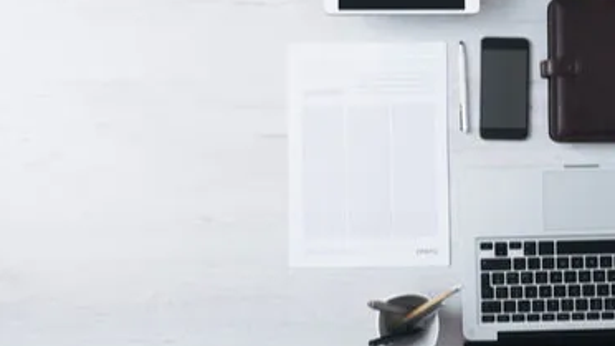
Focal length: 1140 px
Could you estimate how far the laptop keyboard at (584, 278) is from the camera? Roughly 4.9 feet.
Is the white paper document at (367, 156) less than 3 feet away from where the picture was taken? No.
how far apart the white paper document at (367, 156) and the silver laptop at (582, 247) Roughly 1.0 feet.
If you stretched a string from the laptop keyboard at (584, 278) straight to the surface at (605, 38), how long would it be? Roughly 1.0 feet.
